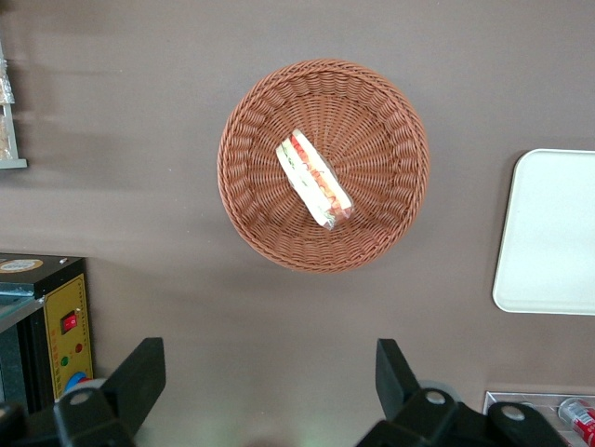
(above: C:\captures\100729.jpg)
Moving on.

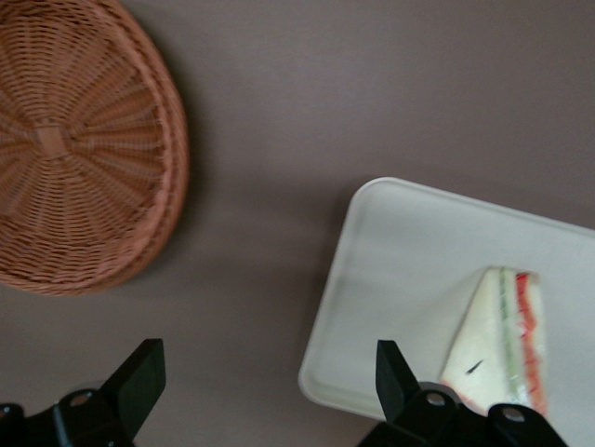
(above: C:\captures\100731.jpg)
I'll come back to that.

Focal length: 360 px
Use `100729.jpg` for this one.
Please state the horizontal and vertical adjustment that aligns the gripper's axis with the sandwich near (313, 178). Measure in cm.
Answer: right 3.2; up 6.5
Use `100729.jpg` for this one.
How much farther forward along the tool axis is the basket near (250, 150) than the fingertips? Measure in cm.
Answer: 39.6
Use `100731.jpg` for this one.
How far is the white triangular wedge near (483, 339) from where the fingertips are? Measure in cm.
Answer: 28.6
